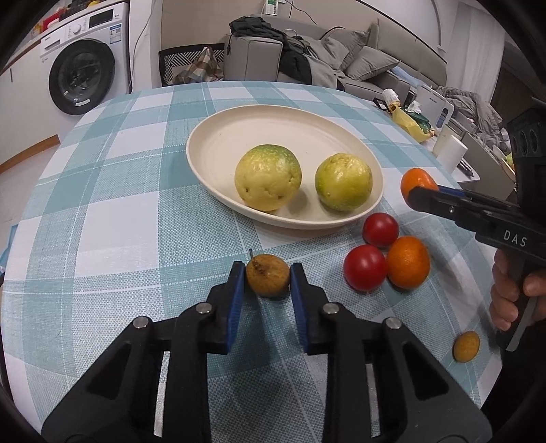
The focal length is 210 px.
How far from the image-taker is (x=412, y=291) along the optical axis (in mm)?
136

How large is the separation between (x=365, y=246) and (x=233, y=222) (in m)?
0.098

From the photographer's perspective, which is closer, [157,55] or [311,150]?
[311,150]

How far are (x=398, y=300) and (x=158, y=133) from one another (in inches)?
12.31

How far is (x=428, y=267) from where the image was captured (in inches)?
4.62

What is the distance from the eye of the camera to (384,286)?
13.8 centimetres

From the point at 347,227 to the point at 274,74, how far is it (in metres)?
1.094

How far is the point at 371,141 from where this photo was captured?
0.299m

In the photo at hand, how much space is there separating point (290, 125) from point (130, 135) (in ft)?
0.711

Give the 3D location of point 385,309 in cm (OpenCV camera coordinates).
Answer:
(8.7, 7.0, 12.5)

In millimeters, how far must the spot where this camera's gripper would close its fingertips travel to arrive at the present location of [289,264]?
20

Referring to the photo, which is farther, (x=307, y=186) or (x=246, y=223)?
(x=307, y=186)

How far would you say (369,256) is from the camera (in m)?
0.121

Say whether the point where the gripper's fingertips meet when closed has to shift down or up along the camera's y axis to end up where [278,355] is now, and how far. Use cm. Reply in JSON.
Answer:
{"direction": "down", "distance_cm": 4.7}

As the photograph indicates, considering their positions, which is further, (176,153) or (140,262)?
(176,153)

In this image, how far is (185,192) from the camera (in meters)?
0.171

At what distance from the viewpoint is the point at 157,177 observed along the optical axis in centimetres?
17.9

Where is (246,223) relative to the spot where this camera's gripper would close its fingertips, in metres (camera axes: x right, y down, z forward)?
(-0.015, -0.028, 0.029)

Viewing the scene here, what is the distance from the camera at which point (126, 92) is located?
86.5 cm

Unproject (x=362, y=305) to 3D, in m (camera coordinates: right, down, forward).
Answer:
(0.067, 0.064, 0.126)

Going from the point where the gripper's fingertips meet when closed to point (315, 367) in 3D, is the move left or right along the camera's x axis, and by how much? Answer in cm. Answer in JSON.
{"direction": "right", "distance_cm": 2.9}

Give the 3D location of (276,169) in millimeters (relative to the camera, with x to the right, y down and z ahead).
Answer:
(6, -28, 132)

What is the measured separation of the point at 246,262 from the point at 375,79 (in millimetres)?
1957

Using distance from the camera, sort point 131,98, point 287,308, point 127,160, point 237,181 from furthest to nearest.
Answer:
point 131,98 > point 127,160 > point 237,181 > point 287,308

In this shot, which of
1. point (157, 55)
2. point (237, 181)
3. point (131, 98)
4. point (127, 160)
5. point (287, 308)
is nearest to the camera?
point (287, 308)

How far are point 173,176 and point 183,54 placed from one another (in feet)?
5.426

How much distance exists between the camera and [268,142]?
22.9 centimetres
